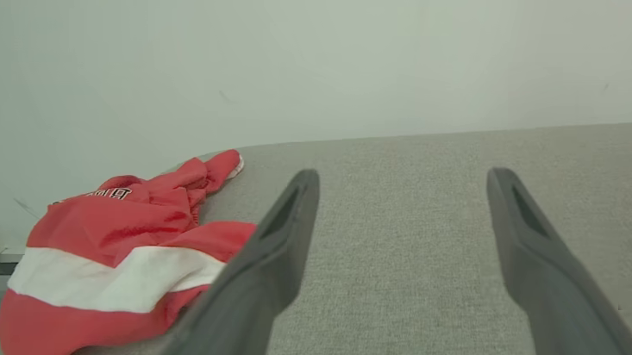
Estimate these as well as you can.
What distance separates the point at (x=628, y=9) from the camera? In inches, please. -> ~19.5 inches
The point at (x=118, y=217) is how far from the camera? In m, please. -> ~0.329 metres
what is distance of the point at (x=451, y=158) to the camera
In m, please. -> ~0.401 metres
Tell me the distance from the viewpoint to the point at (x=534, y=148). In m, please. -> ~0.390 metres
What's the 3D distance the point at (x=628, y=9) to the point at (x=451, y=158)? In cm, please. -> ~37.5 centimetres
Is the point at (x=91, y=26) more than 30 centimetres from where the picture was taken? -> yes
